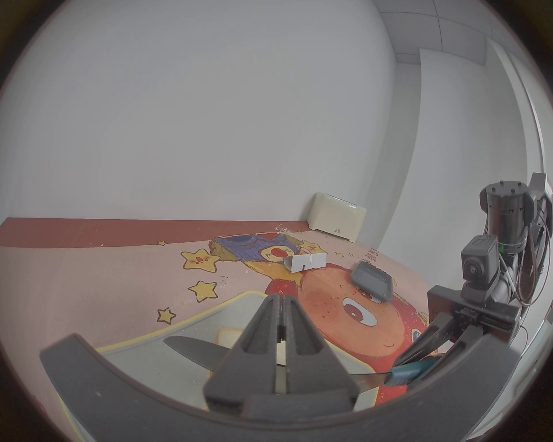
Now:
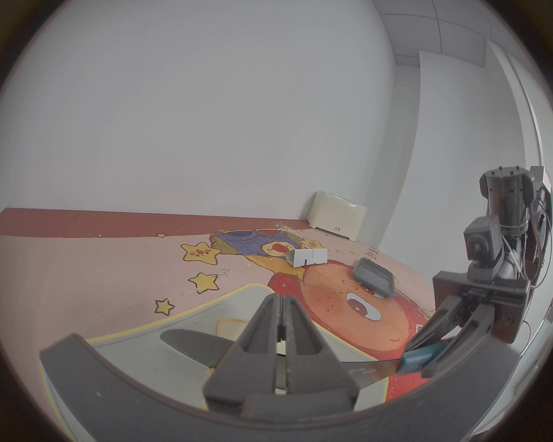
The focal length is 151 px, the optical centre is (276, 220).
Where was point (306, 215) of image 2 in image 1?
[306, 217]
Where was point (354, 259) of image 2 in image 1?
[353, 262]
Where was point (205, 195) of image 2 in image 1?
[205, 201]
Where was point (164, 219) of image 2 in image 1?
[164, 226]
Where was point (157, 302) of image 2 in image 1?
[159, 311]
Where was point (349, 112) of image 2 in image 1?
[349, 112]
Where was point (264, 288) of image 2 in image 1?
[261, 295]
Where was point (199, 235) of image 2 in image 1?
[199, 241]
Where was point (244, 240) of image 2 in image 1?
[243, 246]
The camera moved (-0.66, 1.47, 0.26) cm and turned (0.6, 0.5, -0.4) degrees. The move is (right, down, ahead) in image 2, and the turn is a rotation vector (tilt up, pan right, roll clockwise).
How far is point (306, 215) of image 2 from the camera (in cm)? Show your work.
In image 1: (306, 217)
Lens distortion: small
Corrected for the turn = (306, 217) rotated by (-0.6, -0.5, 0.4) degrees = (305, 219)
Disparity in y = 219 - 215 = 4 px, too small to triangulate
Depth: about 69.3 cm
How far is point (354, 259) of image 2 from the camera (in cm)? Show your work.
In image 1: (353, 262)
Lens distortion: too large to triangulate
Depth: about 40.9 cm
